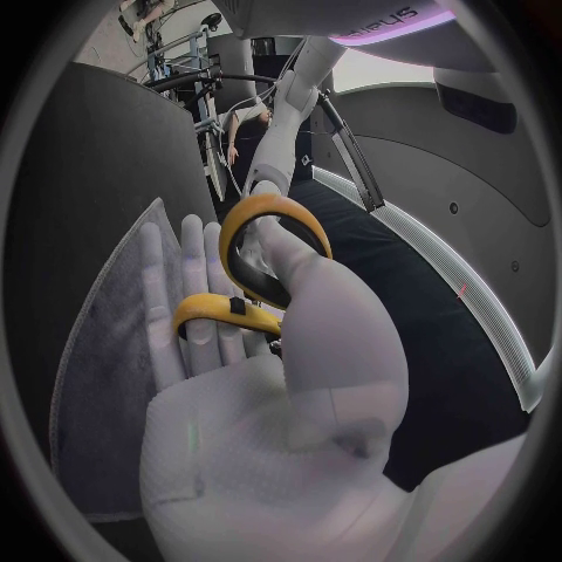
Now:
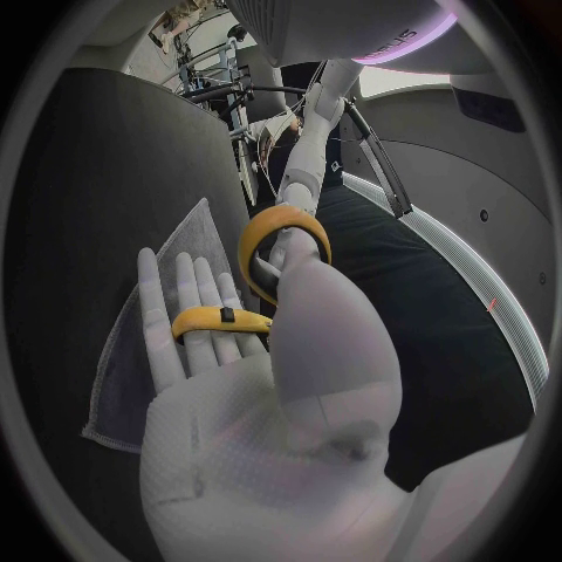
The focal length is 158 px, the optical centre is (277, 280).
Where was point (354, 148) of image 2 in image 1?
[325, 141]
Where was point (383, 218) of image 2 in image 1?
[353, 211]
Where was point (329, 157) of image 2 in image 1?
[299, 151]
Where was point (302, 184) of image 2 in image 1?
[270, 180]
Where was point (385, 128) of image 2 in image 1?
[358, 123]
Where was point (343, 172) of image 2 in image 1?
[313, 166]
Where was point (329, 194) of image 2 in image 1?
[299, 189]
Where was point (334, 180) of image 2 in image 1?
[304, 175]
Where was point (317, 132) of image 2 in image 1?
[288, 124]
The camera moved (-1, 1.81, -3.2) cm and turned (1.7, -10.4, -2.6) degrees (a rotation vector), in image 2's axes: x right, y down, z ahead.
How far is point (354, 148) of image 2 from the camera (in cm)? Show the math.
In image 1: (325, 141)
Lens distortion: too large to triangulate
Depth ≈ 199.2 cm
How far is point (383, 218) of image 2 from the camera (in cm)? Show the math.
In image 1: (353, 211)
Lens distortion: too large to triangulate
Depth ≈ 163.7 cm
